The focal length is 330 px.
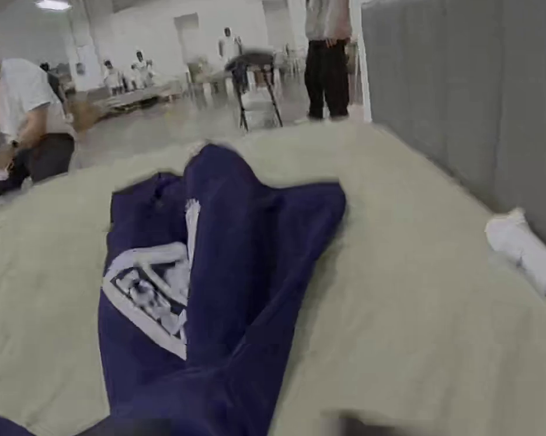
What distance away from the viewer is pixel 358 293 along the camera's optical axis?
1.115ft

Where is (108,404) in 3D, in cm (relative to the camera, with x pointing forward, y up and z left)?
(24.2, -16.6, 14.9)

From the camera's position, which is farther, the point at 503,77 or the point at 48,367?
the point at 503,77

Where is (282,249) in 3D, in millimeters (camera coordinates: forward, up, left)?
(401, -37, -12)

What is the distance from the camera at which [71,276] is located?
17.35 inches

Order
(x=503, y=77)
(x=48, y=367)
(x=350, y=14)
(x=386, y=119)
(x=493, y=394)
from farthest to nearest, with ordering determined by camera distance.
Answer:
(x=350, y=14), (x=386, y=119), (x=503, y=77), (x=48, y=367), (x=493, y=394)

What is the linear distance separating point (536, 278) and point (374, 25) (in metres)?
0.754

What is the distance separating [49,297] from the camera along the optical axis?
39.9 centimetres

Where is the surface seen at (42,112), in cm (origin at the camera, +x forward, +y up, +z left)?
(121.7, 51.5, 100.8)

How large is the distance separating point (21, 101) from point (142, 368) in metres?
1.523

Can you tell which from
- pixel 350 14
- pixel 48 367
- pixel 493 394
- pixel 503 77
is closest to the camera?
pixel 493 394

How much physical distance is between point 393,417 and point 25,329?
0.446 m

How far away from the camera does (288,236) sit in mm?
423

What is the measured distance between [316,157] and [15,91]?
55.17 inches

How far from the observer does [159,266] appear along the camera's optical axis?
1.180ft

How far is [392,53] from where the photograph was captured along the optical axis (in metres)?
0.727

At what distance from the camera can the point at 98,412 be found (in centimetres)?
23.5

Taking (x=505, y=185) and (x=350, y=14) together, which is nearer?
(x=505, y=185)

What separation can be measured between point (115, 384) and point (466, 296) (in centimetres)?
36.6

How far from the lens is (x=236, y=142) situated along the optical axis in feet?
3.079

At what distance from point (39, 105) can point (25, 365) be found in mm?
1356

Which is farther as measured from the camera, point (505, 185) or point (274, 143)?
point (274, 143)

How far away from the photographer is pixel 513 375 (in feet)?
0.722
